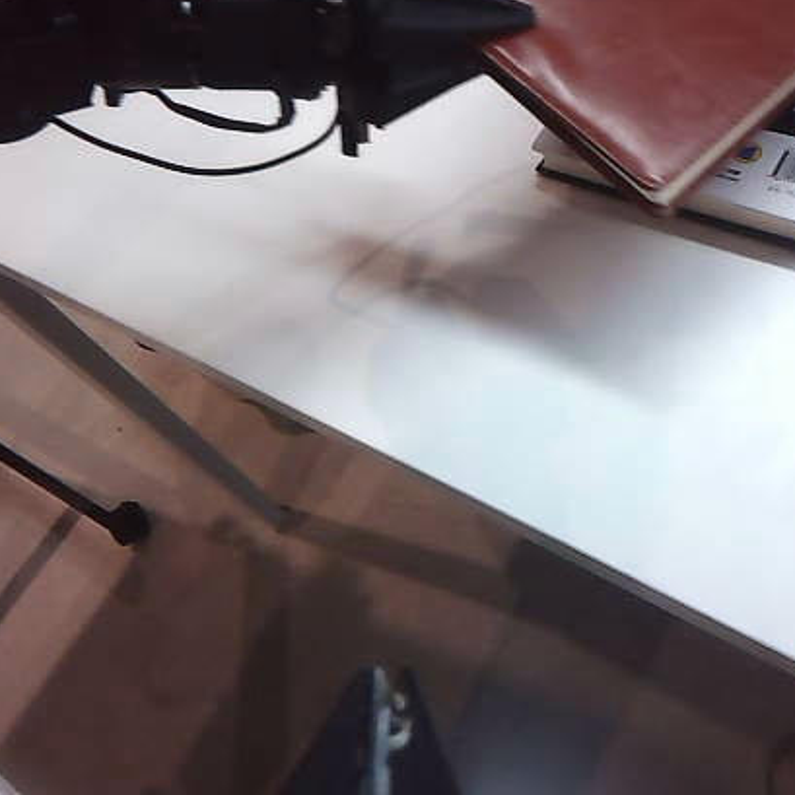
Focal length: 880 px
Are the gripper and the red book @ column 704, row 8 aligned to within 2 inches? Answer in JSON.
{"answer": false}
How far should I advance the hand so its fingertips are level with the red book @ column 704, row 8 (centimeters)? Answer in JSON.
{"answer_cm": 38.0}
